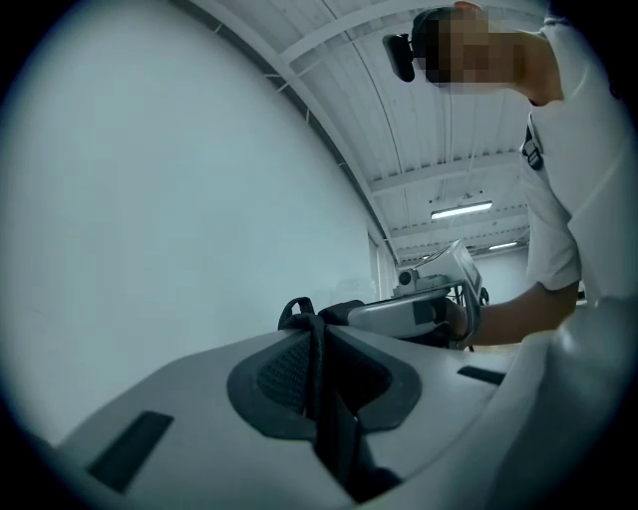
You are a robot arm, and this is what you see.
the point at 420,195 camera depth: 2.49 m
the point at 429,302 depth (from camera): 0.12 m
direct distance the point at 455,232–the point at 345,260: 4.54 m
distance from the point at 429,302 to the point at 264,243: 0.68 m
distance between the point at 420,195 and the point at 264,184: 2.94 m
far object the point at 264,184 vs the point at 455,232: the point at 455,232
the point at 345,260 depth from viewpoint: 1.48 m
